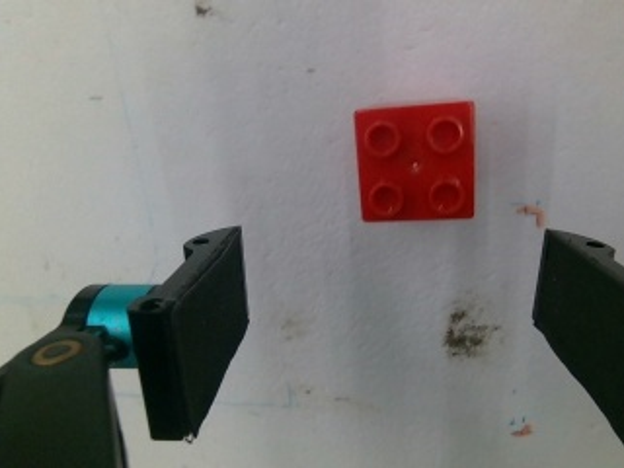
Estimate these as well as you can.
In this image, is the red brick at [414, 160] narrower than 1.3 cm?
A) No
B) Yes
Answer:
A)
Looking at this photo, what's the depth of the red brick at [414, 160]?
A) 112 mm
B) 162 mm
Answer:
A)
